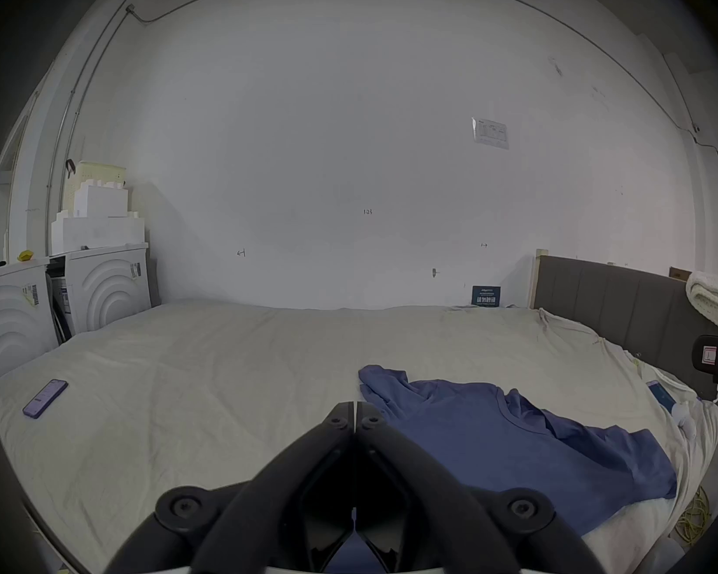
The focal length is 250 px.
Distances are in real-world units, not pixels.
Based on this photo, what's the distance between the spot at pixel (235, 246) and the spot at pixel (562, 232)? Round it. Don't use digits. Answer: one hundred eighty-seven centimetres
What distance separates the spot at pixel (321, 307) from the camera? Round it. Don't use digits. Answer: one hundred twenty-two centimetres
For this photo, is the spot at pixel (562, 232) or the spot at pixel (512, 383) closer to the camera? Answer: the spot at pixel (512, 383)
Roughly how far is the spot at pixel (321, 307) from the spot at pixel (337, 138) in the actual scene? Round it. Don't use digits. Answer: eighty-six centimetres
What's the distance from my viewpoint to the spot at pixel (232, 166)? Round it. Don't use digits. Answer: one hundred ten centimetres
